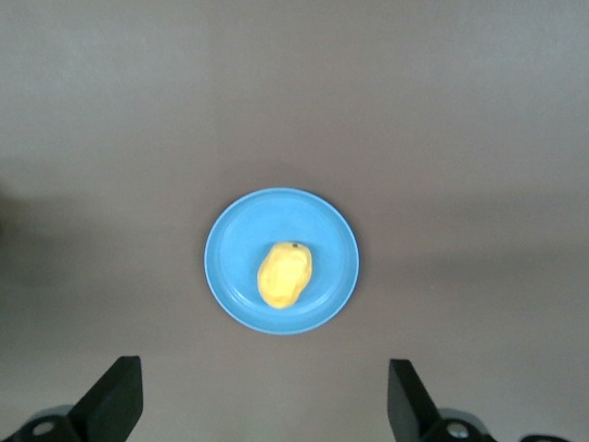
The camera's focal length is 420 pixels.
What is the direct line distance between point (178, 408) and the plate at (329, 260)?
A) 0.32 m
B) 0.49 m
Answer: A) 0.32 m
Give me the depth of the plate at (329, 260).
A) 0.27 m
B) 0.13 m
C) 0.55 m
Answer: C) 0.55 m
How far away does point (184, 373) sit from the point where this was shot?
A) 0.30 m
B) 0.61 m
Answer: B) 0.61 m
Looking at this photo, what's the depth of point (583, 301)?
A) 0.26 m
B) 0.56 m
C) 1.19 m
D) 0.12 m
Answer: B) 0.56 m
